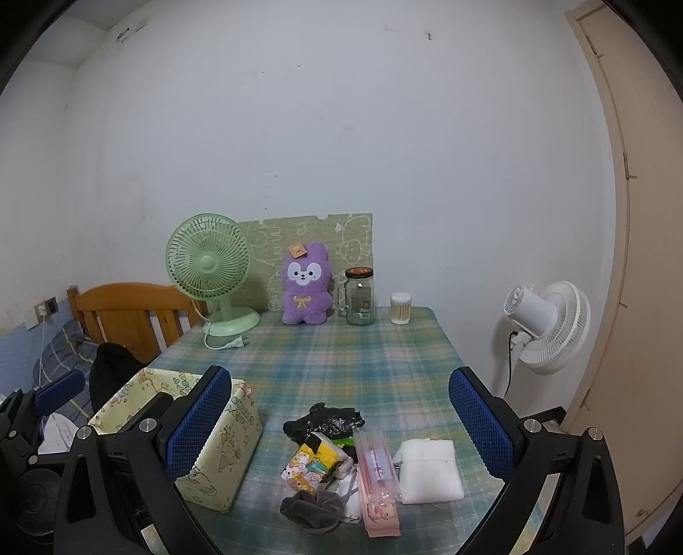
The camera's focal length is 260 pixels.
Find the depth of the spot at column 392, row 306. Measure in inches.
around 26.2 inches
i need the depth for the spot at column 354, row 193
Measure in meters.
around 0.687 meters
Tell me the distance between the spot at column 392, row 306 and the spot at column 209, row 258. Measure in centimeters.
around 46.2 centimeters
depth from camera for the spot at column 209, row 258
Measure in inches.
around 21.4 inches
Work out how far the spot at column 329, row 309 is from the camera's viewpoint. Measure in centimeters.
around 78.1 centimeters
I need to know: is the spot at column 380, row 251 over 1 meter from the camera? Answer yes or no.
no
